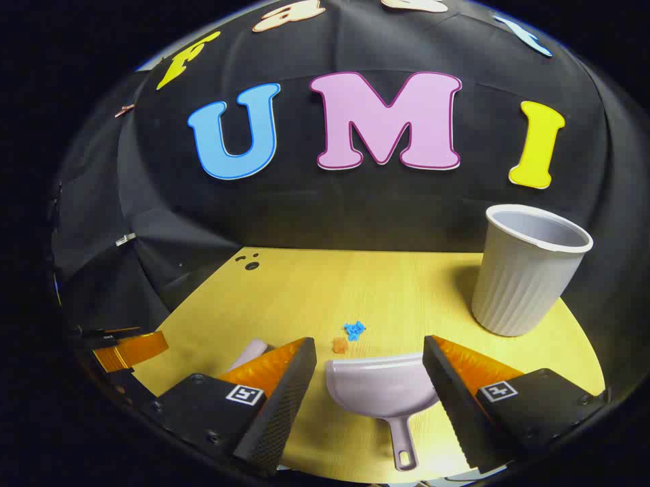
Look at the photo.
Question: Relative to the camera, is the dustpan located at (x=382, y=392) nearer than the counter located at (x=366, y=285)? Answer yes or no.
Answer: Yes

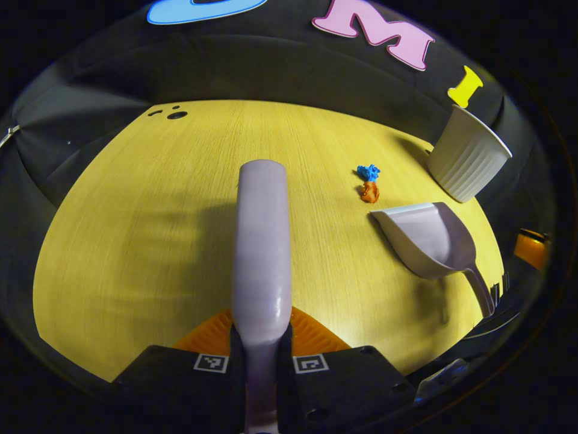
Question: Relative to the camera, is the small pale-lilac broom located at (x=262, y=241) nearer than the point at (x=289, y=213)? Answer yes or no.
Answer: Yes

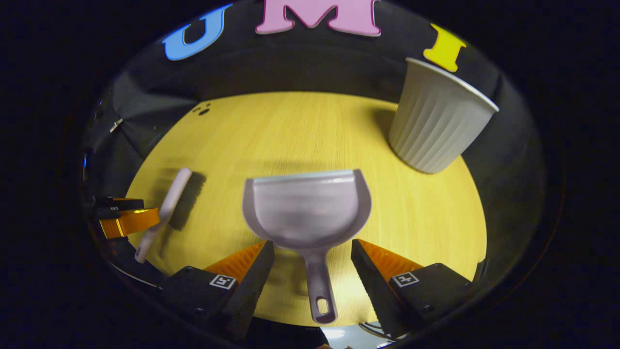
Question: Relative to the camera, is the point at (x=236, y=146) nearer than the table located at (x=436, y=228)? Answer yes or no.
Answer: No

